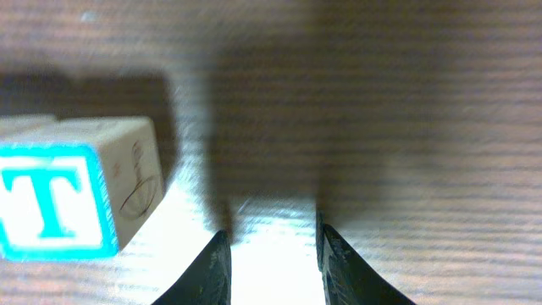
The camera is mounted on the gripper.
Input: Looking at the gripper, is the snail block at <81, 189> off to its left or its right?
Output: left
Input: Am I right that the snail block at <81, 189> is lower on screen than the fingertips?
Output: no
